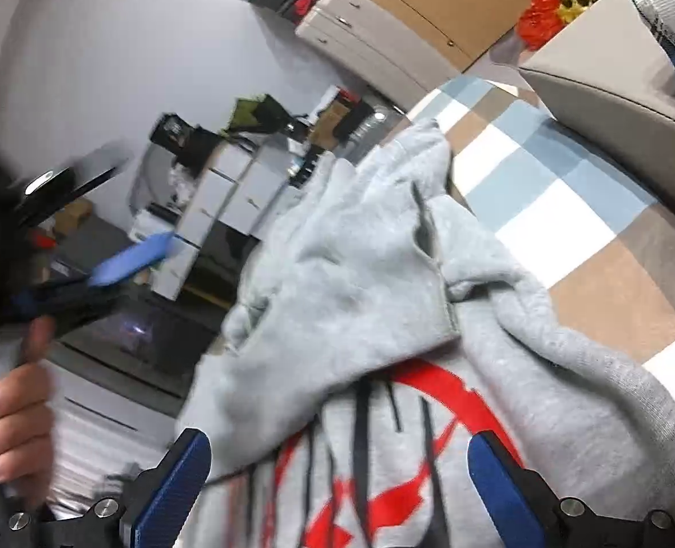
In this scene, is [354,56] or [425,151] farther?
[354,56]

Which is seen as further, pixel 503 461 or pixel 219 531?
pixel 219 531

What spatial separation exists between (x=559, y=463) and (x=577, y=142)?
0.197m

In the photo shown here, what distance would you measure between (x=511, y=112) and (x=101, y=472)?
3.566 m

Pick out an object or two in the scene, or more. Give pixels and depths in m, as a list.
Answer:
- checked cover [587,258]: 0.139 m
- grey sweatshirt [529,372]: 0.132 m

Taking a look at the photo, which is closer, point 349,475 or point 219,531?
point 349,475

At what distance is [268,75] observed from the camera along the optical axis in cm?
153.0

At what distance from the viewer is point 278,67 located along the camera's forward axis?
1.510 metres

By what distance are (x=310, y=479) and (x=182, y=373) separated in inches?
95.67

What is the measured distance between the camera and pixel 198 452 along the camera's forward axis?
92 mm

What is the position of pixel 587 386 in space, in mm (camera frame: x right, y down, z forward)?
(97, 39, 106)

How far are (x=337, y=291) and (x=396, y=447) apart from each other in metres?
0.113

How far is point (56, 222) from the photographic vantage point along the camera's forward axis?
1694 mm

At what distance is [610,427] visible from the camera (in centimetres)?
8.9

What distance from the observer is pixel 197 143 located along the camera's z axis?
1366 mm

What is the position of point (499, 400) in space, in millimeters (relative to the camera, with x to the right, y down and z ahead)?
(74, 55, 140)

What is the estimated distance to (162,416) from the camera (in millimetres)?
2526

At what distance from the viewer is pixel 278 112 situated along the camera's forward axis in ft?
4.689
